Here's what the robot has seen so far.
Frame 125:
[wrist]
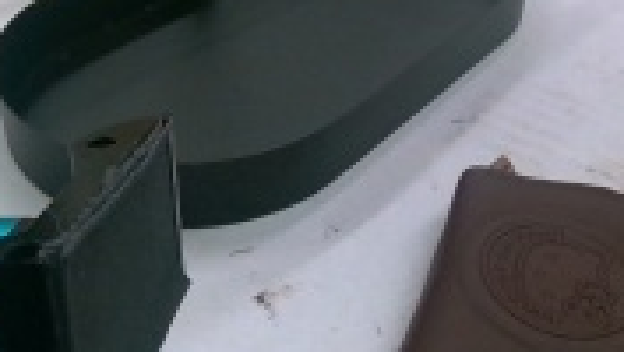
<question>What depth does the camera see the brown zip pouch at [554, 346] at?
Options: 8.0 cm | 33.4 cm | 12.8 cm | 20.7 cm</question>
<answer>20.7 cm</answer>
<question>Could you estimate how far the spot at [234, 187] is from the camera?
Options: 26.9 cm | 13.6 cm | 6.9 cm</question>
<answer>26.9 cm</answer>
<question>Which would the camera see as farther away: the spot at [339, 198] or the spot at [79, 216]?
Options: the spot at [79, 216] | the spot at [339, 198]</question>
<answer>the spot at [339, 198]</answer>
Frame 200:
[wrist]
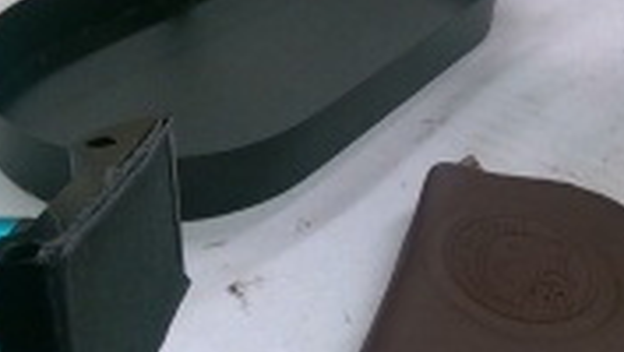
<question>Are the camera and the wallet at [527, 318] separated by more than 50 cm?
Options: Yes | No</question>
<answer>No</answer>
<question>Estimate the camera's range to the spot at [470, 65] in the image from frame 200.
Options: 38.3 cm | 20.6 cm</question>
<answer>38.3 cm</answer>
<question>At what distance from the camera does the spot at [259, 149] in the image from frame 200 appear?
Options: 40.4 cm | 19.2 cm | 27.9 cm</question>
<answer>27.9 cm</answer>
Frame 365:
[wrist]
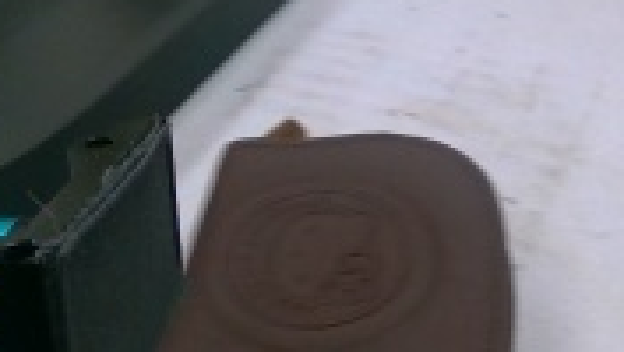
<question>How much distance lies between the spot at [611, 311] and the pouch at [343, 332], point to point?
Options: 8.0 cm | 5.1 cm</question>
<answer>8.0 cm</answer>
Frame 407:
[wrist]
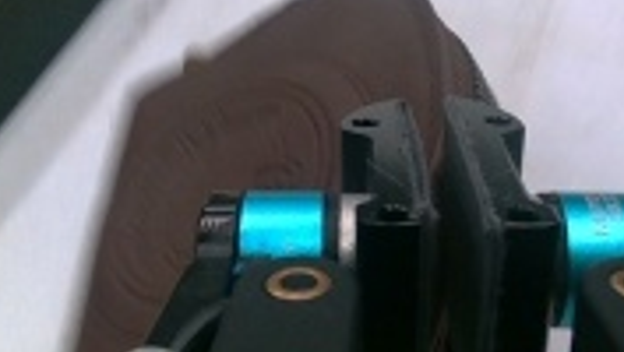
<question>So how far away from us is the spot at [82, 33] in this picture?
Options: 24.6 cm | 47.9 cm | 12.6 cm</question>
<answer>24.6 cm</answer>
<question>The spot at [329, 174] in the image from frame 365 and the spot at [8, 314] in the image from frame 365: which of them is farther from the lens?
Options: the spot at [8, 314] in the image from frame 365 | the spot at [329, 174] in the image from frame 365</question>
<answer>the spot at [329, 174] in the image from frame 365</answer>
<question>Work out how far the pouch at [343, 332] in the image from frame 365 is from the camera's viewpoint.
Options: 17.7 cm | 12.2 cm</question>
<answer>17.7 cm</answer>
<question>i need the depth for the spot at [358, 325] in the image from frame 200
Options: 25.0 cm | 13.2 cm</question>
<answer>25.0 cm</answer>
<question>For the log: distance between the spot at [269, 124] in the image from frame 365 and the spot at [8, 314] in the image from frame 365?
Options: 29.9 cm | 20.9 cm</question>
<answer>20.9 cm</answer>
